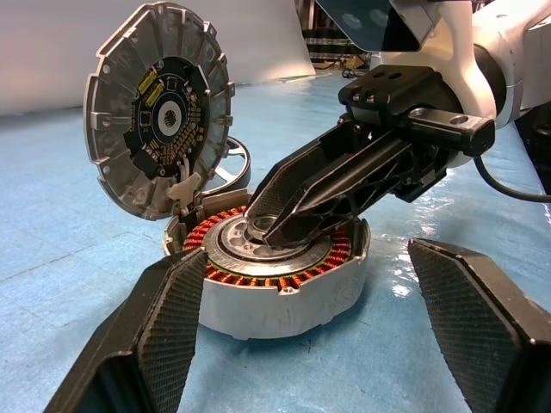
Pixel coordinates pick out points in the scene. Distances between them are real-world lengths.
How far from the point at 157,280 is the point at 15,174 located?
0.282 metres

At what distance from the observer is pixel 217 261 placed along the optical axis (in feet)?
0.430

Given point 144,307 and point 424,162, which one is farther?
point 424,162

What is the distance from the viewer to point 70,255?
0.178 m

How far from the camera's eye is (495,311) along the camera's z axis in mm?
64

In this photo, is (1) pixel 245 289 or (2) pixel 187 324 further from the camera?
(1) pixel 245 289

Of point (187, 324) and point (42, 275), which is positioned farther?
point (42, 275)

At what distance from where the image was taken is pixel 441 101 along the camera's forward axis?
142 millimetres

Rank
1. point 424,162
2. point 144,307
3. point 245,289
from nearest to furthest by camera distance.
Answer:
1. point 144,307
2. point 245,289
3. point 424,162

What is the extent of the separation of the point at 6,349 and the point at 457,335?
0.150m

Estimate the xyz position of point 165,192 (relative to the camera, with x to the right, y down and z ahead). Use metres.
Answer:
(-0.046, -0.007, 0.142)

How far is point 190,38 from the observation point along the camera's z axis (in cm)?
13.0

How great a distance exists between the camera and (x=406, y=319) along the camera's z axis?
139 mm

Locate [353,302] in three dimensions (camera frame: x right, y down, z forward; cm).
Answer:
(3.0, 3.6, 13.1)

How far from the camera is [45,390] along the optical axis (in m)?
0.109

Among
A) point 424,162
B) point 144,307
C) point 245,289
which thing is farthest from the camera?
point 424,162

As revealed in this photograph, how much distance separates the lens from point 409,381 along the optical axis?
0.374ft

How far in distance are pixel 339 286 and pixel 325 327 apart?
0.025 m

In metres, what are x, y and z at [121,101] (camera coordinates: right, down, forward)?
(-0.051, -0.036, 0.111)

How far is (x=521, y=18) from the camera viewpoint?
0.157 metres

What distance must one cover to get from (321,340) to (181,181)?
0.089 m

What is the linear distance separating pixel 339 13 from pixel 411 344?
0.431 feet

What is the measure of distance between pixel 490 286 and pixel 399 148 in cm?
7.6
